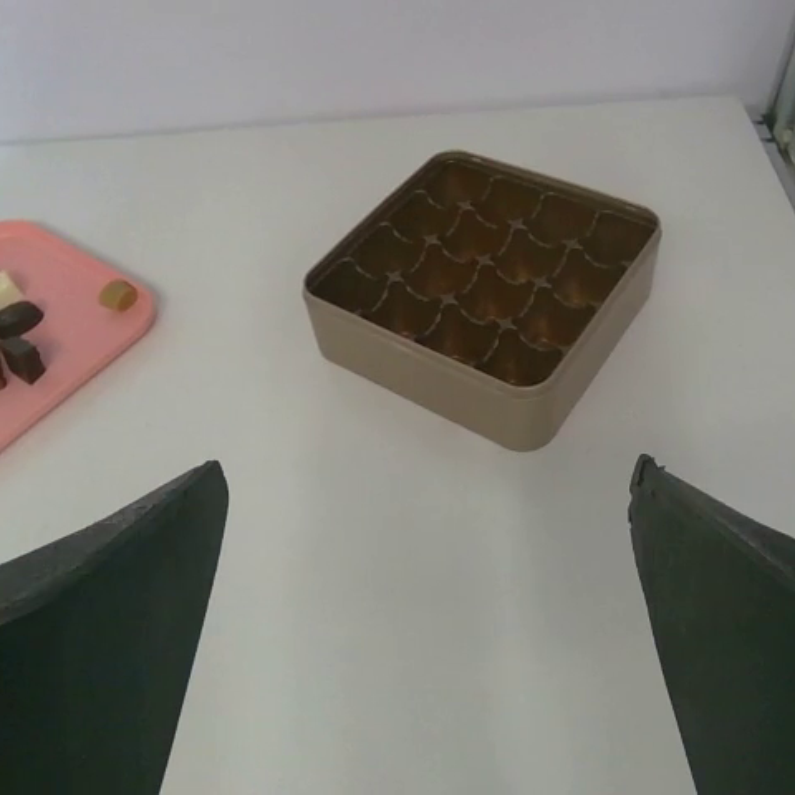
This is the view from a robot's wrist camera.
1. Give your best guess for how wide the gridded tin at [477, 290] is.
19.1 centimeters
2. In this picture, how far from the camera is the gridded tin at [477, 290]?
46.8 centimeters
